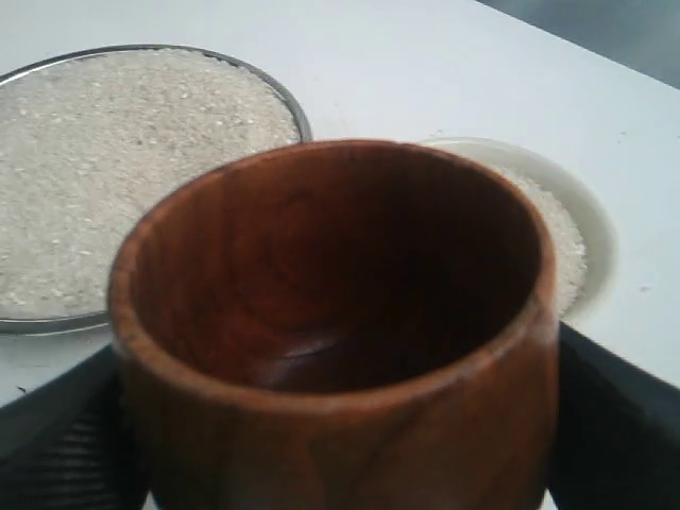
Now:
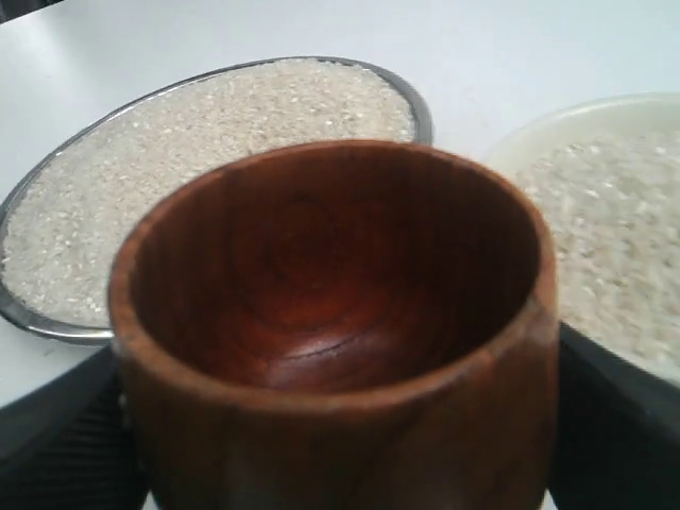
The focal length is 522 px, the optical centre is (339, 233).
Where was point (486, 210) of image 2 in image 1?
on the gripper
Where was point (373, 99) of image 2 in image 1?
[260, 106]
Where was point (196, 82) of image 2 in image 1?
[74, 60]
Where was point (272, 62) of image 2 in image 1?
[157, 49]
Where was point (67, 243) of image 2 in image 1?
out of view
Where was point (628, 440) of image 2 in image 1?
on the gripper
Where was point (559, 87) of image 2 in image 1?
[407, 103]
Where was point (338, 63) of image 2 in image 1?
[224, 61]
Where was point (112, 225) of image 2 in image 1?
[17, 220]
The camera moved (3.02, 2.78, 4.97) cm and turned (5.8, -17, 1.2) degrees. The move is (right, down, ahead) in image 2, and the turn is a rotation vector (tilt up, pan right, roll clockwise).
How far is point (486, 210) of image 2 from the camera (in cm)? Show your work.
Same point in image 1: it moves with the camera, so can't triangulate
Depth by eye ≈ 10.1 cm
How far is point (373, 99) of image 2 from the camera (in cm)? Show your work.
Same point in image 1: (260, 106)
Lens distortion: small
Without the rotation = (260, 106) rotated by (-5.8, 17, -1.2) degrees = (414, 161)
Parallax in y = 161 − 99 = 62 px
Pixels from centre = 161 − 233 = -72 px
Depth = (focal length × move down − pixels from centre × move ahead) / parallax = (522 × 2.78 − (-72) × 4.97) / 62 = (1451.16 − (-357.84)) / 62 = 1809 / 62 = 29.2 cm
